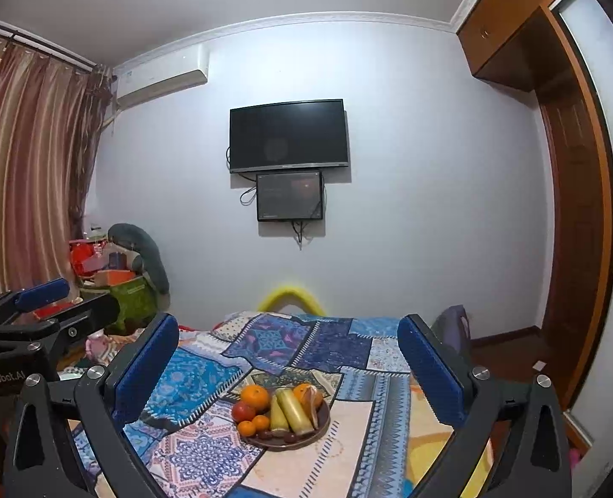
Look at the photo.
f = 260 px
what is distance of pixel [134, 283] to the camera
Answer in feet. Number only.
=> 4.8
Estimate the distance between the camera and pixel [116, 282]. Answer in feet. Number only.
=> 4.4
Calculate the distance from pixel [354, 279] to pixel [444, 431]. Answer in feet. Number only.
=> 4.1
Tell me how much more distant pixel [354, 279] is than pixel [393, 325]. Answer in feet. Number only.
=> 2.6
Depth of pixel [444, 431] from the viewer (feet)? Number only.
=> 1.2
Would you say pixel [168, 272] lies more than 8 feet from where the camera is?
=> no
Could you estimate how far pixel [409, 75] is from the camera (feet)? Number only.
=> 4.6
Kindly provide the distance between pixel [168, 272] and pixel [409, 75]. Answer in feet. Number only.
=> 7.2
